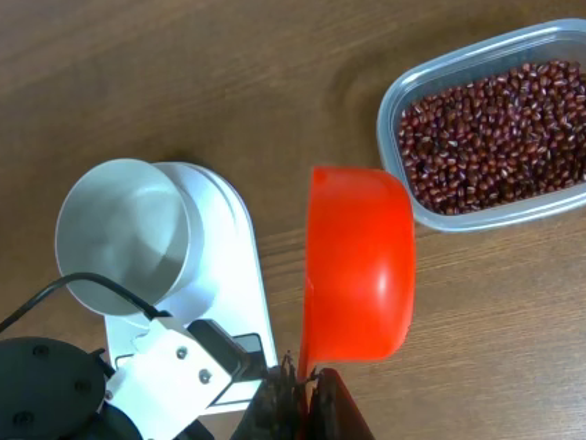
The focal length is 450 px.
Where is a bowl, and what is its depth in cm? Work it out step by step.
Position in the image: (579, 40)
Opposite edges: (486, 40), (544, 216)
Apparent size = sqrt((544 - 486)^2 + (216 - 40)^2) = 185 px
Actual size: about 12.1 cm
Depth = focal length * actual size / apparent size = 450 * 12.1 / 185 = 29.4 cm
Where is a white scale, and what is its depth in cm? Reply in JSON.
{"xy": [223, 296], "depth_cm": 37.7}
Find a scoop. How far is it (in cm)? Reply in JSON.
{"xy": [371, 314], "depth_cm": 10.6}
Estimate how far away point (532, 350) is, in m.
0.34
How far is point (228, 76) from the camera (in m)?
0.42
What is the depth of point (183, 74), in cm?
43.9
